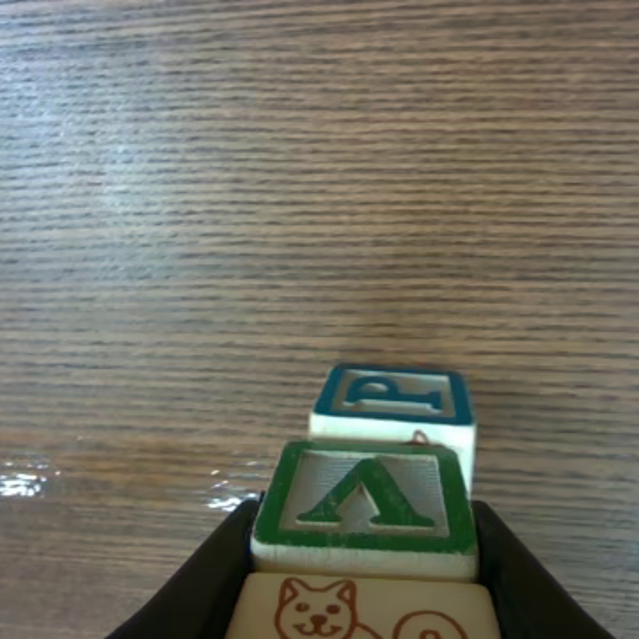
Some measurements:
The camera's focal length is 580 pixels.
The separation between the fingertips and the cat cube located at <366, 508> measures 0.5 in.
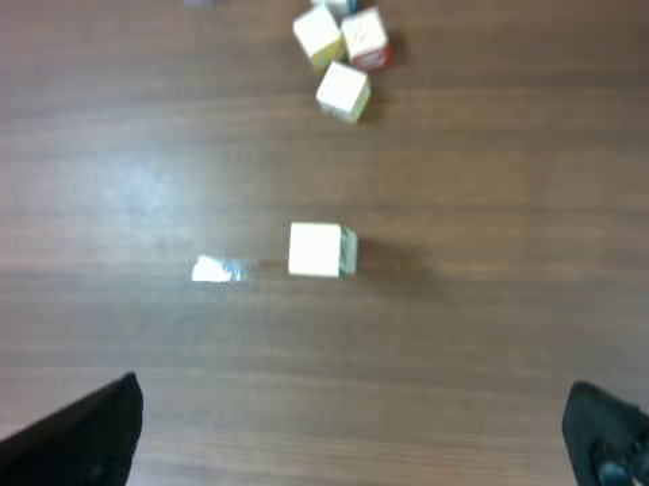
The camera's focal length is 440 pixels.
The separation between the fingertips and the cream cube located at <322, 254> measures 6.8 in.
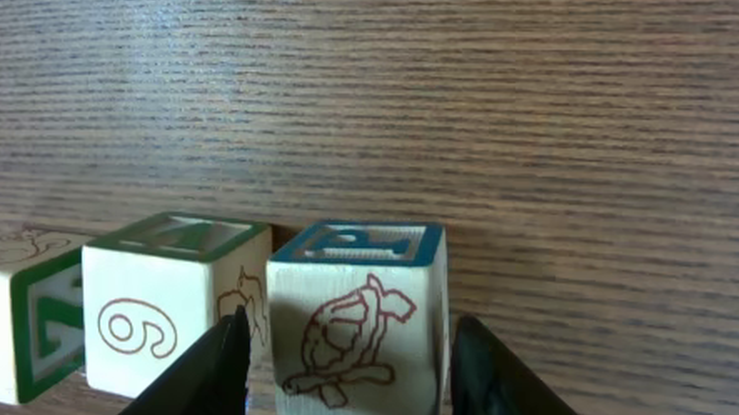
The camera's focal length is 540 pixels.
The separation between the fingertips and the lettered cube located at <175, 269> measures 1.3 in.
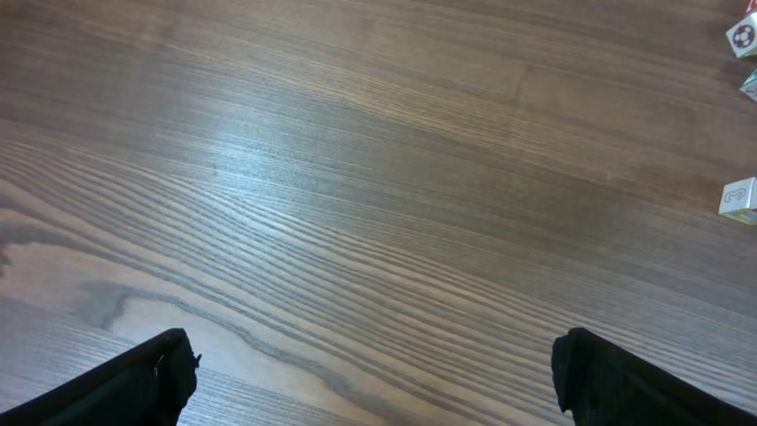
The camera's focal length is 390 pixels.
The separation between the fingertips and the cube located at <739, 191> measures 16.5 in.
